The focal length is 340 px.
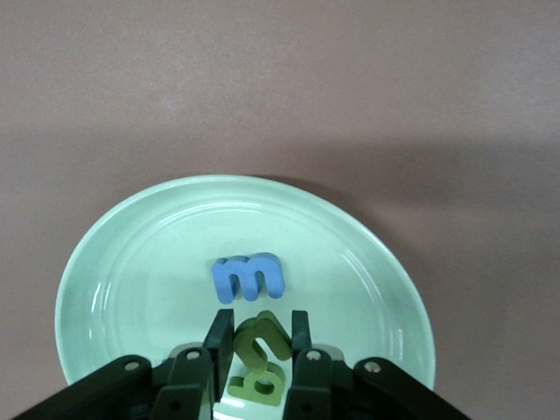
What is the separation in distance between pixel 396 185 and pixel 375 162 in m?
0.016

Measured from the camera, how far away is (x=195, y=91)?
0.170 meters

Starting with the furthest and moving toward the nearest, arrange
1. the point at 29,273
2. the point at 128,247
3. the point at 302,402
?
the point at 29,273 → the point at 128,247 → the point at 302,402

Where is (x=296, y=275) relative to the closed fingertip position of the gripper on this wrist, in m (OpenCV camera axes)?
(0.018, -0.029, 0.020)

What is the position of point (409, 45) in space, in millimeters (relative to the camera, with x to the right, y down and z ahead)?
(58, -77, 154)

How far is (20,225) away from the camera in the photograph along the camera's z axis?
202 mm

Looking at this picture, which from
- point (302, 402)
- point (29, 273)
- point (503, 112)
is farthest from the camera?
point (29, 273)

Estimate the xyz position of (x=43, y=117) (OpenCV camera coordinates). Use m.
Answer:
(-0.131, -0.053, 0.184)

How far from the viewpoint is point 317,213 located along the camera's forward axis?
16.3 centimetres

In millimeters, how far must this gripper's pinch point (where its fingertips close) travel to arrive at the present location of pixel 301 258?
46

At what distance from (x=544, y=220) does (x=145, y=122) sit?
0.682 feet

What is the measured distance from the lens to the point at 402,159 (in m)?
0.166

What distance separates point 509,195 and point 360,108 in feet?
0.277

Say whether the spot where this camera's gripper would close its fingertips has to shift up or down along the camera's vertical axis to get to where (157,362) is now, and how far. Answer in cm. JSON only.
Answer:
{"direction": "down", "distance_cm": 3.1}

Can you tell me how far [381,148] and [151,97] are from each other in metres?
0.119

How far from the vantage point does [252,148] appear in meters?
0.174

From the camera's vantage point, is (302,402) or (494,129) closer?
(302,402)

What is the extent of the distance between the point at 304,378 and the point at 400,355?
9.4cm

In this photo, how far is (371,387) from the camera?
102 mm

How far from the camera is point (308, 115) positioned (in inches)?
6.56

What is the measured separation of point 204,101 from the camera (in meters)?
0.171

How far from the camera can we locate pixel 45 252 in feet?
0.672

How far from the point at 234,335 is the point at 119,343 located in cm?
9.8

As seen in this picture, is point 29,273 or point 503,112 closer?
point 503,112

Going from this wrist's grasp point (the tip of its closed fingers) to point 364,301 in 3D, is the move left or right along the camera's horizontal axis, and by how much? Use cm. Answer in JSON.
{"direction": "right", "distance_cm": 5.4}

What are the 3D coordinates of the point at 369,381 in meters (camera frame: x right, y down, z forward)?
(0.027, 0.051, 0.103)

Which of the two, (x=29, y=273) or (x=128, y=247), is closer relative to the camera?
(x=128, y=247)
